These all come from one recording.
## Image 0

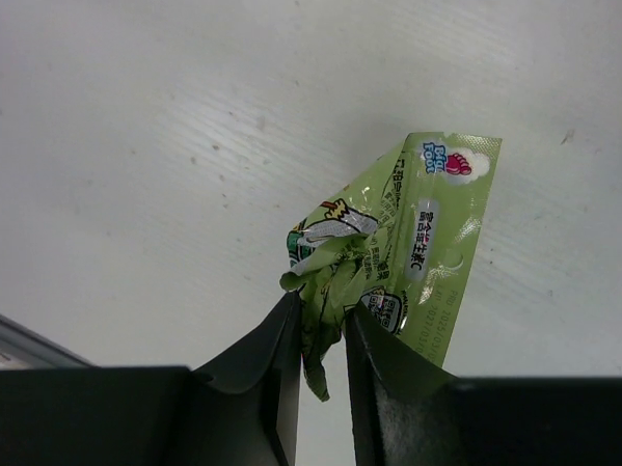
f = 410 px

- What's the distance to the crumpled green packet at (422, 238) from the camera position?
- 0.138 m
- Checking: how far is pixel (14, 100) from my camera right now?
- 0.238 m
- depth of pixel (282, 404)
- 0.080 m
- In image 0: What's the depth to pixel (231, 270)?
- 0.242 m
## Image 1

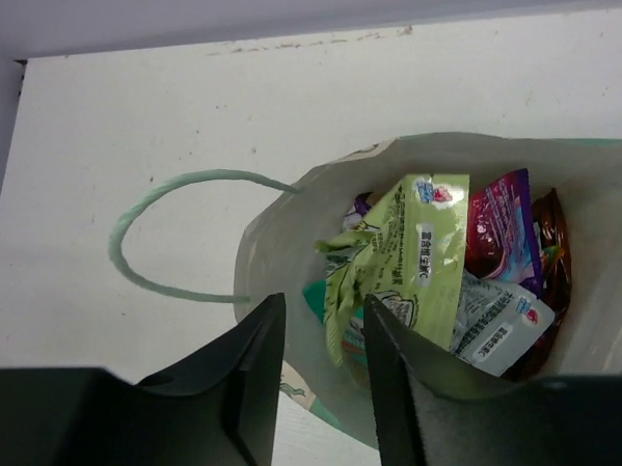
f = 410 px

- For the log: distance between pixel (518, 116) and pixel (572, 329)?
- 0.281 m
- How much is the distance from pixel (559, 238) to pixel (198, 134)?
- 0.468 m
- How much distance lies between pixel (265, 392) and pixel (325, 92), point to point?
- 0.476 m
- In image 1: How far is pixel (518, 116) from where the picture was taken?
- 0.439 m
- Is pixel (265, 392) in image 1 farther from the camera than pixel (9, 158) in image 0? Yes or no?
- no
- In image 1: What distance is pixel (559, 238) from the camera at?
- 0.284 m
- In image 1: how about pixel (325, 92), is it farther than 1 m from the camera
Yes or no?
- no
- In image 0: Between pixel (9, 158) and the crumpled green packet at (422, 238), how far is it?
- 0.252 m
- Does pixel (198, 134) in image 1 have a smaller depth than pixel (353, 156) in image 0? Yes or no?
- no
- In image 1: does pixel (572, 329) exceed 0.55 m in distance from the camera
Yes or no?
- no
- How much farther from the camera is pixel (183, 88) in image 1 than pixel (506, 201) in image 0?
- 0.408 m
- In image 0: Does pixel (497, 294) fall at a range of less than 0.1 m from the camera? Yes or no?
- no
